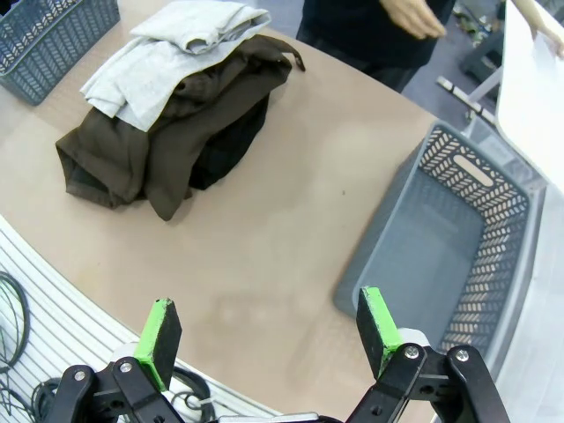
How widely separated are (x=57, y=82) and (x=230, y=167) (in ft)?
1.400

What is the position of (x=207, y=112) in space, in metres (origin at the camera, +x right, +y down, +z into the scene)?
(-0.097, -0.137, 0.400)

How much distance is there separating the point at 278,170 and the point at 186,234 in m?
0.172

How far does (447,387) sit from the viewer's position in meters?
0.084

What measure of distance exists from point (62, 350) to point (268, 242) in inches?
19.21

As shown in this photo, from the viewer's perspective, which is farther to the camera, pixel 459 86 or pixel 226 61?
pixel 459 86

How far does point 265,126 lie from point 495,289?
1.466 ft

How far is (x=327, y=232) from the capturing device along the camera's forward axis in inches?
19.00

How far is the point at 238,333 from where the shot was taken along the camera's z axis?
0.430 m

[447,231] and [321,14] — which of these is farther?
[321,14]

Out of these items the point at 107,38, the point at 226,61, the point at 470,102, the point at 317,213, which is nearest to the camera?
the point at 226,61

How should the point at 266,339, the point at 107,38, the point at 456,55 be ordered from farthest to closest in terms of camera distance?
the point at 456,55 → the point at 107,38 → the point at 266,339

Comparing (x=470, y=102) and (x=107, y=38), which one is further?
(x=470, y=102)

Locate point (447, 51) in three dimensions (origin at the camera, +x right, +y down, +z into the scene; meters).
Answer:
(1.190, -1.182, 1.873)

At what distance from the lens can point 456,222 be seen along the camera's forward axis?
509 millimetres

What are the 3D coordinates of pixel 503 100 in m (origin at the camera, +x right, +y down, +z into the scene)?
(0.567, -0.297, 0.641)

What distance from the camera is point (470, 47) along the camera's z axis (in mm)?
1952

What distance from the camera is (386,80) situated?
2.492 ft

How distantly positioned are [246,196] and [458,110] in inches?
70.91

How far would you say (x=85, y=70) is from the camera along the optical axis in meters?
0.513

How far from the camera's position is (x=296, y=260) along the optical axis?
18.36 inches

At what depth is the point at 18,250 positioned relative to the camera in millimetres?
536

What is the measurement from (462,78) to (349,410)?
2.174 meters
